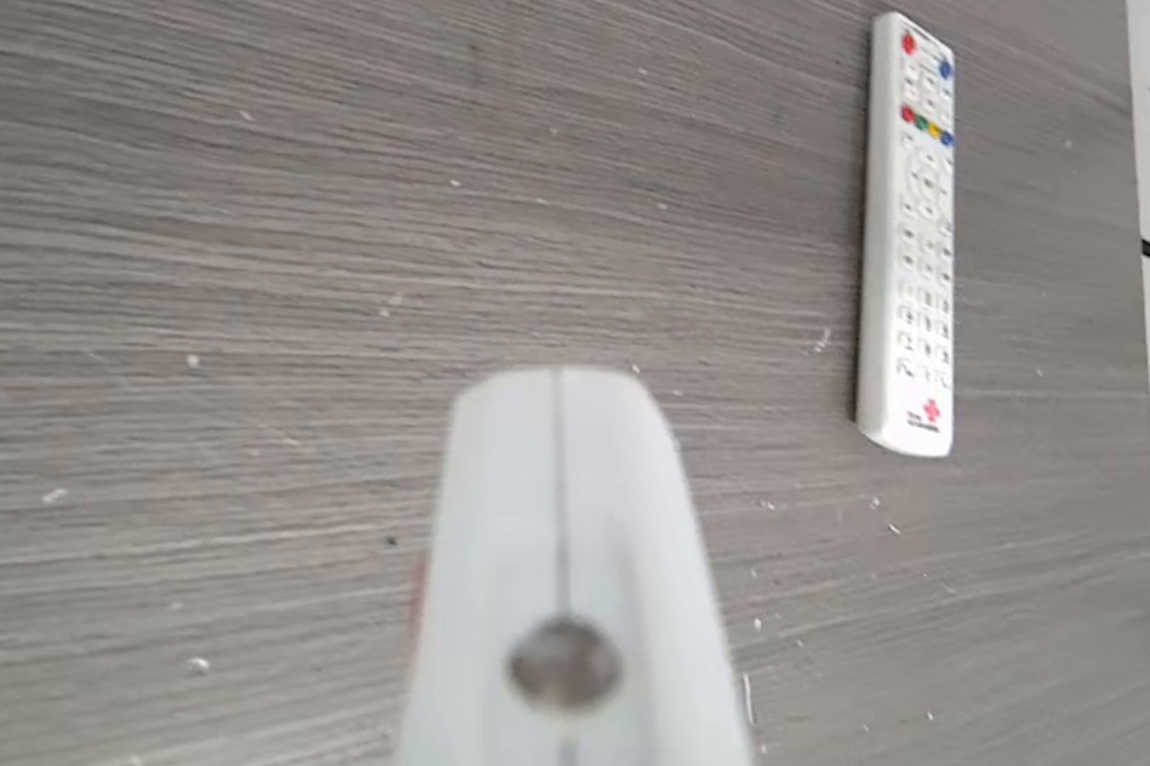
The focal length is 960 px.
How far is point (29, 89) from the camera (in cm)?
22.9
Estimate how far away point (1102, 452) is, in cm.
56.0
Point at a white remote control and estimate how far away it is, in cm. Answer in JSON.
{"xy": [908, 83], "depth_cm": 43.2}
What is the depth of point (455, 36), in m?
0.306
